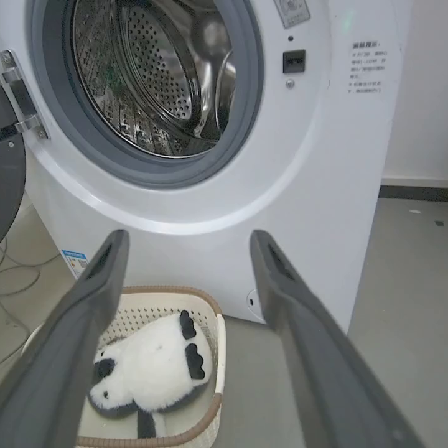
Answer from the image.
* **distant one of the cream basket, the black-and-white plush penguin:** The cream basket.
* **estimated width of the black-and-white plush penguin:** 0.202 m.
